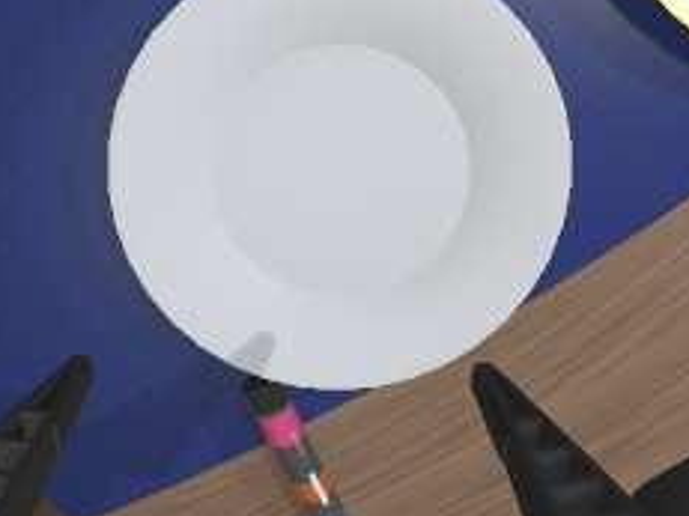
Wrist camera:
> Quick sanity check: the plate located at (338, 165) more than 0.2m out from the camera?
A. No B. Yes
B.
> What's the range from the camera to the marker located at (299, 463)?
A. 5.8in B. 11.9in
B.
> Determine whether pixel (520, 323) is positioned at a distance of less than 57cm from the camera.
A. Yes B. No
A.
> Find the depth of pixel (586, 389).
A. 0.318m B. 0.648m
A.
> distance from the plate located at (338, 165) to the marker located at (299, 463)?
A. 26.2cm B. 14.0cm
B.
